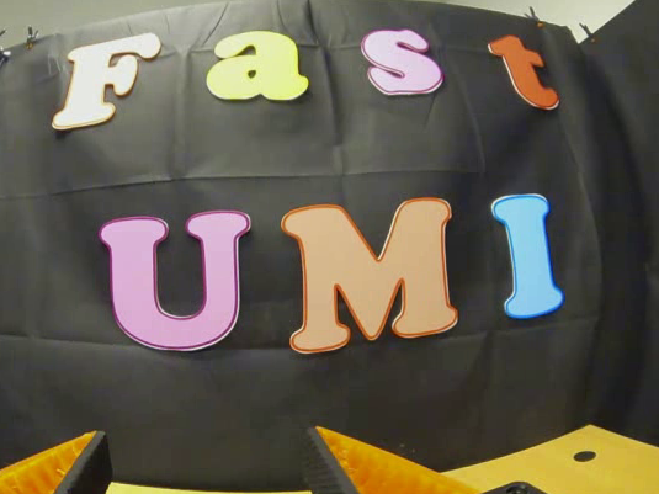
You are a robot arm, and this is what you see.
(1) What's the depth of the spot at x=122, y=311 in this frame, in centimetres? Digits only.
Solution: 64.9
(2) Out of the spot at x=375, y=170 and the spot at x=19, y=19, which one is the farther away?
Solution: spot at x=19, y=19
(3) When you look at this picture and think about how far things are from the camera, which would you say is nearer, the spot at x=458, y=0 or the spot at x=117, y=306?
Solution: spot at x=117, y=306
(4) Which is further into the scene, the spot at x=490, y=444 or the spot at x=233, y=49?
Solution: spot at x=233, y=49
